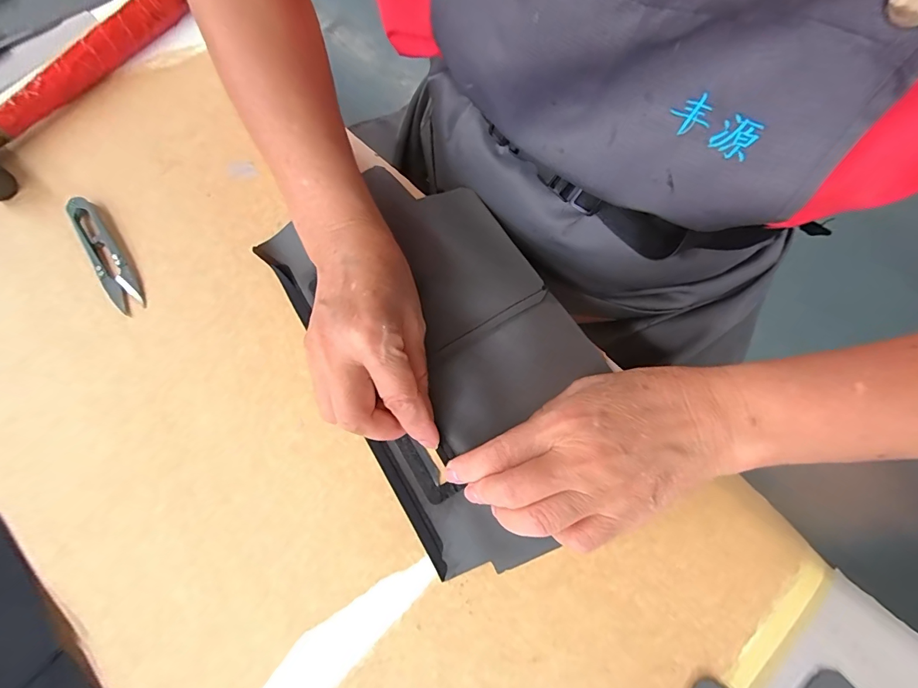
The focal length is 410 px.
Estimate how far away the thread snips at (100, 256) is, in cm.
30.5
